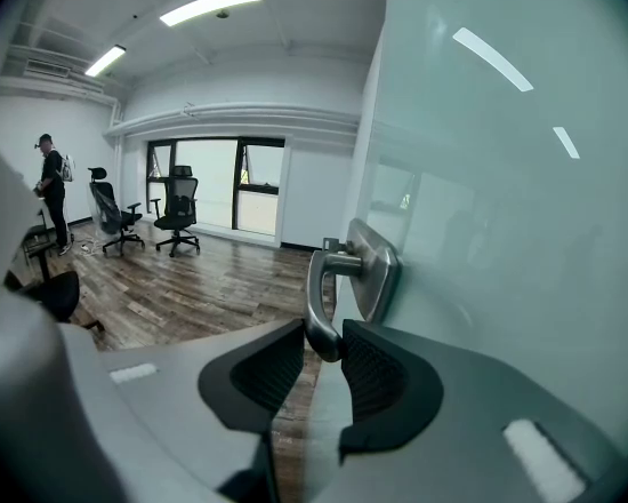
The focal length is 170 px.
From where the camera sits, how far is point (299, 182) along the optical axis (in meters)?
2.38

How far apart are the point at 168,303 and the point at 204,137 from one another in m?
2.77

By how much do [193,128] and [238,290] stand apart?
2849 mm

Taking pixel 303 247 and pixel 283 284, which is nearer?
pixel 283 284

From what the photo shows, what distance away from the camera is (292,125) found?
2.06 metres

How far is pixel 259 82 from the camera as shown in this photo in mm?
1781

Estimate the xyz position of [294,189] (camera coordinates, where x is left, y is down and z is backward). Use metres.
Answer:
(0.300, -0.911, -2.428)

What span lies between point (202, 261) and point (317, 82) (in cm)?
282.3

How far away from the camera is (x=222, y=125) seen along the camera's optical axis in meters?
2.15

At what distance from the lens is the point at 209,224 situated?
2.96 meters

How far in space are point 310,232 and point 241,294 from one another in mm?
1418

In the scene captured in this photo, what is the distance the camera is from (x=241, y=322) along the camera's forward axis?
1284mm

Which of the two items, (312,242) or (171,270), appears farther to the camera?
(312,242)

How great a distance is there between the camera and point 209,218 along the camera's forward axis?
2957 mm

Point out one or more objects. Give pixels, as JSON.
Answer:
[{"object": "person", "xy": [54, 193]}]

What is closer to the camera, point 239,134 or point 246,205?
point 239,134

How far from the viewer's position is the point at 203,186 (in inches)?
108.31

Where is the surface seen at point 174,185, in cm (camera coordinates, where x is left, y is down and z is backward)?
(199.4, -88.1, -197.5)
